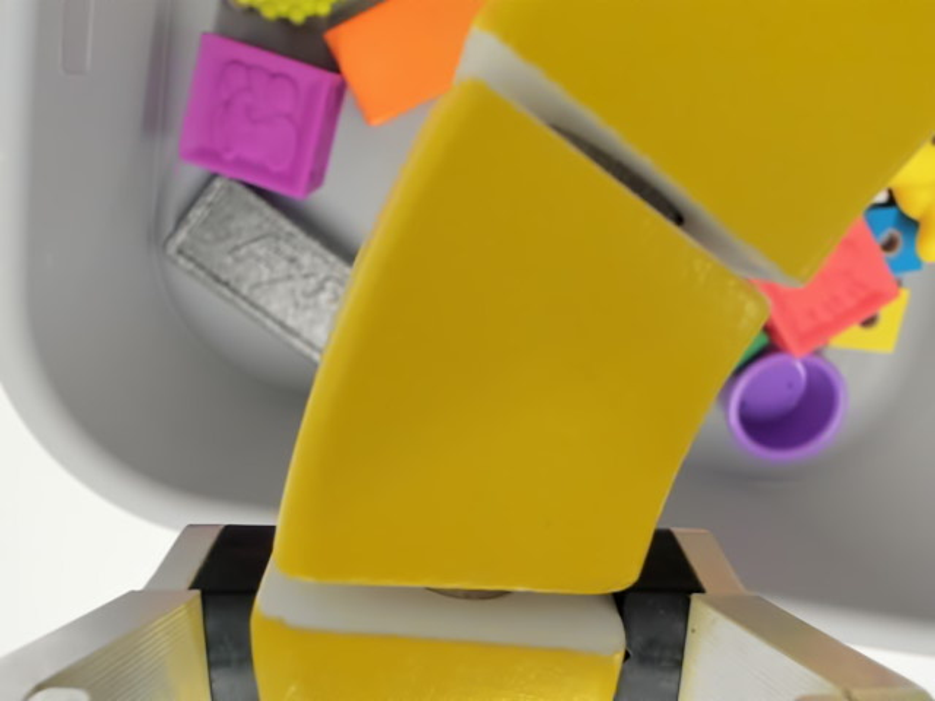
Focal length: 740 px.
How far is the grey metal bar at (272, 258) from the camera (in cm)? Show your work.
Actual size ≈ 4.6 cm
Endpoints: (241, 303), (295, 226)
Apparent size = √((295 − 241)² + (303 − 226)²) = 94 px
Depth = focal length × actual size ÷ apparent size = 740 × 4.6 ÷ 94 = 36.2 cm
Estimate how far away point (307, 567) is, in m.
0.081
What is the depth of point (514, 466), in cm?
7.9
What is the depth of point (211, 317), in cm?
37.3
